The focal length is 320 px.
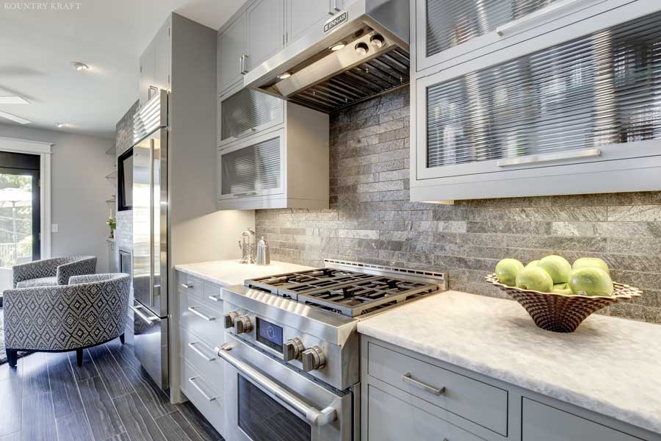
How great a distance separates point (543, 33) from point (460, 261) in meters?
0.91

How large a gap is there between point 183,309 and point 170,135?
1.20 metres

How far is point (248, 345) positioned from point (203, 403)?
869 millimetres

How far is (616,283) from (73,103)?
5192mm

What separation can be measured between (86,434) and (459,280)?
2.33 metres

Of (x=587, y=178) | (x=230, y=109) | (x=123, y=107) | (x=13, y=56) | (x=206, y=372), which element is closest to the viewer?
(x=587, y=178)

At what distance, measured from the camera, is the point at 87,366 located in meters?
2.84

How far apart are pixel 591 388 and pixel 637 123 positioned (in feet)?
2.14

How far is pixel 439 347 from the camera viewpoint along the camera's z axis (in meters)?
0.86

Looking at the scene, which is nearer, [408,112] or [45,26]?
[408,112]

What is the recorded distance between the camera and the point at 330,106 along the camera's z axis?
6.48ft

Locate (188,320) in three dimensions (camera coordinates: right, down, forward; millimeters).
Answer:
(-941, 664, 2146)

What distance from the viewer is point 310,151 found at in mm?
1964

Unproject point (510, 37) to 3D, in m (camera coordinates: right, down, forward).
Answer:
(0.56, -0.57, 1.01)

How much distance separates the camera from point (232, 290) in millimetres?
1567

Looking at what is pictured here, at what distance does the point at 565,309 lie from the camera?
0.90 meters

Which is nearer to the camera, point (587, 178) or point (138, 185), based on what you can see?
point (587, 178)

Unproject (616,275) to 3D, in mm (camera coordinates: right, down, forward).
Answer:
(963, 187, 1092)

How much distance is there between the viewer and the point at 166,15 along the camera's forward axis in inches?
90.1

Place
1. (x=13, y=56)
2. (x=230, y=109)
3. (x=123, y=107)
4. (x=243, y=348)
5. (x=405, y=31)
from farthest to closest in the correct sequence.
(x=123, y=107), (x=13, y=56), (x=230, y=109), (x=243, y=348), (x=405, y=31)

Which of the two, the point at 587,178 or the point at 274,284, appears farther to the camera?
the point at 274,284

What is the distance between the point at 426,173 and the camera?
1238 mm

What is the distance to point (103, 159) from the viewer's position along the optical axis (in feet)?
18.4
